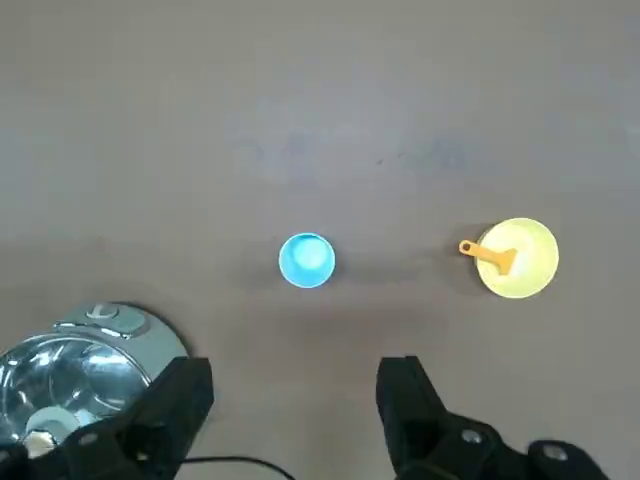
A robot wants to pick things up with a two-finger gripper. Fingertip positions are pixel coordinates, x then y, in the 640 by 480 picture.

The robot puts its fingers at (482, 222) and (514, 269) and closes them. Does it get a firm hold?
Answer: Yes

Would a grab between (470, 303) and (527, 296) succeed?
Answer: No

